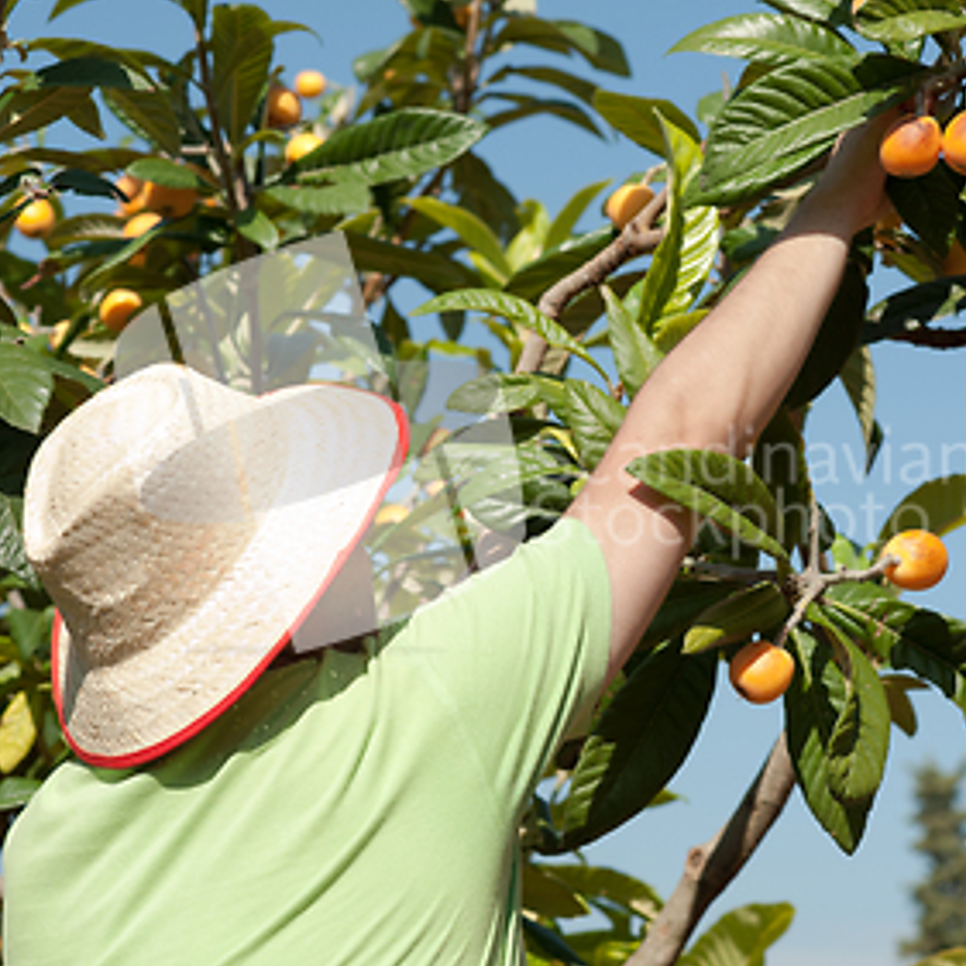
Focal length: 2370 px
how far is the hat brim at pixel (249, 593) from the spot at pixel (242, 527) in real life
~0.05 m

For this image, determine the depth of the straw hat at pixel (194, 541).
~1.58 m

Determine whether the spot at pixel (936, 197) or the spot at pixel (242, 527) is closer to the camera.
the spot at pixel (242, 527)

distance from camera to the hat brim at pixel (249, 593)?
~1.58 m

How far from the camera would you say the spot at pixel (293, 799) is?
~1.52 m

How far from the camera would you say the spot at pixel (682, 682) is?
~2.07 m

